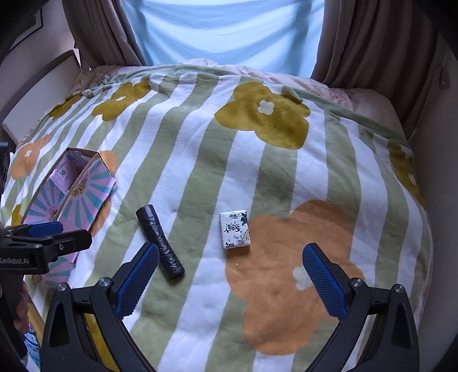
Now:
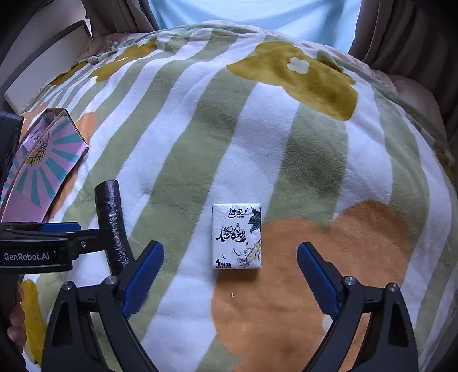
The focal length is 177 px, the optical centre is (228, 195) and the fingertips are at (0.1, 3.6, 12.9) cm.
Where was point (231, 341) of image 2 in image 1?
[240, 292]
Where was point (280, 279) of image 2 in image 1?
[263, 251]
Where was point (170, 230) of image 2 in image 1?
[194, 232]
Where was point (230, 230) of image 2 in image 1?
[231, 226]
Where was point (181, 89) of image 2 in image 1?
[185, 136]
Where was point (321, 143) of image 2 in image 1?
[278, 170]
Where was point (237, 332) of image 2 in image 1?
[243, 286]
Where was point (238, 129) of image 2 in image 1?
[228, 166]
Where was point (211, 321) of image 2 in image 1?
[226, 282]
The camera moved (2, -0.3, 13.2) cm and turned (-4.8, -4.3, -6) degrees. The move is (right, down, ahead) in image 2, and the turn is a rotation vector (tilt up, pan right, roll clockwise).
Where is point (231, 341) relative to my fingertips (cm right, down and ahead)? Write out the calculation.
In image 1: (240, 292)
Lens distortion: too large to triangulate
Depth ≈ 12.1 cm
Right of the camera ≈ 0.2 cm
Down from the camera ≈ 13.5 cm
Offset = (right, down, depth) − fingertips = (0.2, 13.5, 12.1) − (0.1, 3.6, 12.9) = (0.1, 9.9, -0.8) cm
Is that point where the fingertips would close? no
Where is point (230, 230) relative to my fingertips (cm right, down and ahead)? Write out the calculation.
In image 1: (231, 226)
Lens distortion: small
Without the rotation = (231, 226) rotated by (4.8, 4.3, 6) degrees = (242, 212)
Disparity in y = 212 − 230 = -18 px
Pixels from centre = 212 − 195 = 17 px
Depth = (focal length × move down − pixels from centre × move ahead) / disparity = (177 × (-0.3) − 17 × 13.2) / (-18) = (-53.1 − 224.4) / (-18) = -277.5 / (-18) = 15.4 cm
Right of the camera ≈ 0.2 cm
Down from the camera ≈ 3.2 cm
Offset = (right, down, depth) − fingertips = (0.2, 3.2, 15.4) − (0.1, 3.6, 12.9) = (0.1, -0.4, 2.5) cm
Is that point where the fingertips would close? no
